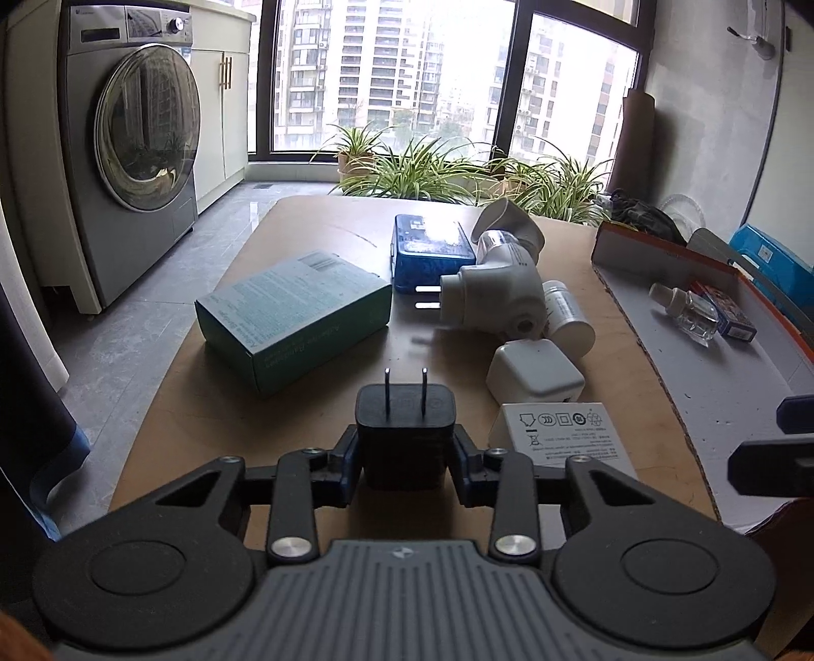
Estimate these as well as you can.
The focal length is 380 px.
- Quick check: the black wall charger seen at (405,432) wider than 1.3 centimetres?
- Yes.
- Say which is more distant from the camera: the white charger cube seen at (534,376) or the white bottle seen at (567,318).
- Looks like the white bottle.
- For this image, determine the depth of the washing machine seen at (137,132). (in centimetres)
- Estimated at 69.2 centimetres.
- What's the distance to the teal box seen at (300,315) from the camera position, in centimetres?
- 19.3 centimetres from the camera.
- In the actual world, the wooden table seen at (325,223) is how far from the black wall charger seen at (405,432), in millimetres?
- I'd say 304 millimetres.
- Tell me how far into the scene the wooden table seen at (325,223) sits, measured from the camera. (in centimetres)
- It's 37.2 centimetres away.
